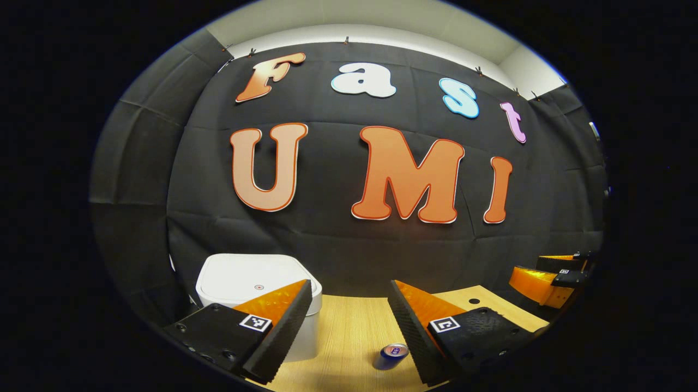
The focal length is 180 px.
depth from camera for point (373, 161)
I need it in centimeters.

approximately 50.0 cm

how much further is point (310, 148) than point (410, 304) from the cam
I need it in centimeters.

approximately 41.3 cm

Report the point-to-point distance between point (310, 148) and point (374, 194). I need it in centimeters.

approximately 25.5 cm

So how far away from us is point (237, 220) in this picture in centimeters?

approximately 53.8 cm

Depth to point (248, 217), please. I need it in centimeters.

approximately 54.1 cm

